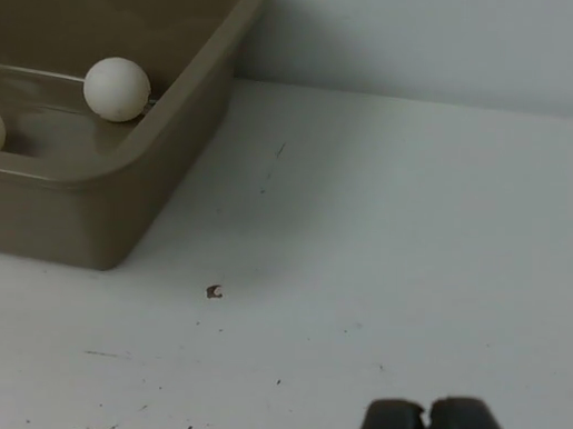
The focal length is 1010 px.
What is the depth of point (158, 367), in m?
0.488
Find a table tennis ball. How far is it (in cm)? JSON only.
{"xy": [117, 81], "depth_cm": 62.1}
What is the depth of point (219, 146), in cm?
63.0
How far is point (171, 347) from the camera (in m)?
0.499
